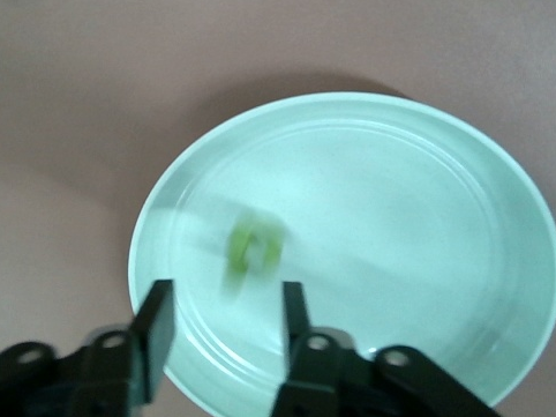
Operator: For this frame, decide whether the end effector is aligned with the green plate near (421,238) to within 5 cm.
Robot: no
Operator: What is the depth value of the green plate? [centimeters]
Robot: 21.6
